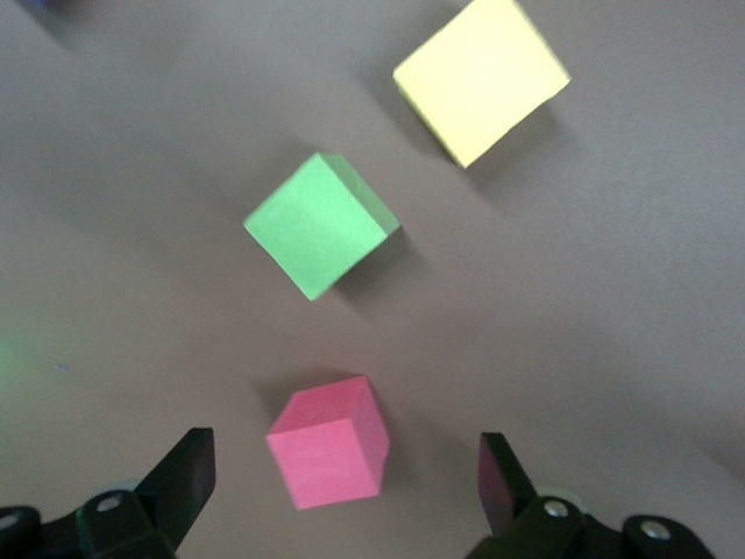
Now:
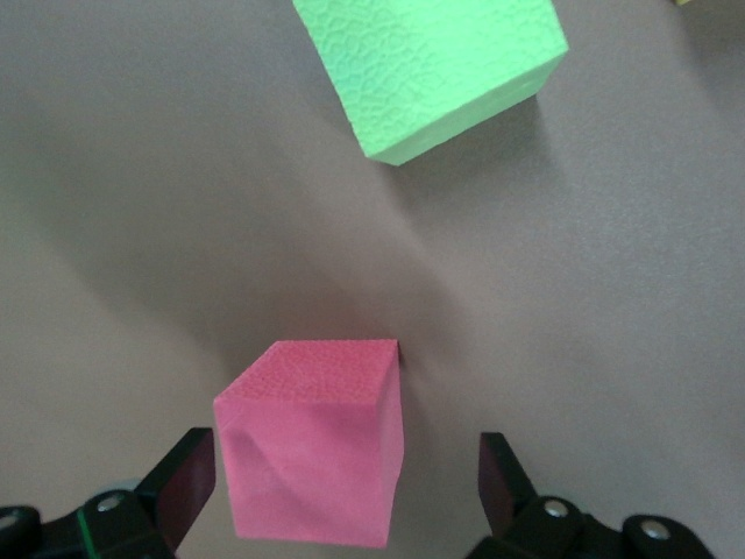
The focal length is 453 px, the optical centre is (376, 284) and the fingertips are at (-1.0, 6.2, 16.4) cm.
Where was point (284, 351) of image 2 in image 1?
[300, 398]
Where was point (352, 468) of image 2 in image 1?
[345, 454]
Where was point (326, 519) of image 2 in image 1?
[341, 488]
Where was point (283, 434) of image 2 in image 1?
[308, 447]
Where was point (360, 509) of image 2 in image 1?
[357, 478]
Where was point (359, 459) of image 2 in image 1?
[348, 449]
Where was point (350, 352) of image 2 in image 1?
[337, 389]
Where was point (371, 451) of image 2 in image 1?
[357, 444]
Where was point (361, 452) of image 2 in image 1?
[348, 445]
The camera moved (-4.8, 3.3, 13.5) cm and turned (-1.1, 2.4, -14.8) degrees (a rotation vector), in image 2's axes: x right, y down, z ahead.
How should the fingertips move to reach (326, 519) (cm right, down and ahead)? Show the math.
Match in image 1: (341, 488)
Lens distortion: small
Without the rotation = (341, 488) rotated by (1.1, -2.4, 14.8) degrees = (273, 461)
Shift in y = 461 − 519 = -58 px
Pixels from centre = 461 − 284 = 177 px
Depth = (focal length × move down − pixels from centre × move ahead) ÷ shift = (453 × 3.3 − 177 × 13.5) ÷ (-58) = (1494.9 − 2389.5) ÷ (-58) = -894.6 ÷ (-58) = 15.4 cm
Right of the camera = (x − centre x) × depth ÷ focal length = (326 − 376) × 15.4 ÷ 453 = -1.7 cm
Down from the camera = (y − centre y) × depth ÷ focal length = (519 − 284) × 15.4 ÷ 453 = 8.0 cm
From the fingertips = (right, down, depth) − fingertips = (-1.7, 8.0, 15.4) − (-1.0, 6.2, 16.4) = (-0.7, 1.8, -1.0) cm
Between the fingers? no
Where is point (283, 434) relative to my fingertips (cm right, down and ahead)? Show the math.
Match in image 1: (308, 447)
Lens distortion: small
Without the rotation = (308, 447) rotated by (1.1, -2.4, 14.8) degrees = (251, 414)
Shift in x = 251 − 283 = -32 px
Pixels from centre = 251 − 376 = -125 px
Depth = (focal length × move right − pixels from centre × move ahead) ÷ shift = (453 × (-4.8) − (-125) × 13.5) ÷ (-32) = (-2174.4 − (-1687.5)) ÷ (-32) = -486.9 ÷ (-32) = 15.2 cm
Right of the camera = (x − centre x) × depth ÷ focal length = (283 − 376) × 15.2 ÷ 453 = -3.1 cm
Down from the camera = (y − centre y) × depth ÷ focal length = (434 − 284) × 15.2 ÷ 453 = 5.0 cm
From the fingertips = (right, down, depth) − fingertips = (-3.1, 5.0, 15.2) − (-1.0, 6.2, 16.4) = (-2.1, -1.2, -1.2) cm
Between the fingers? maybe
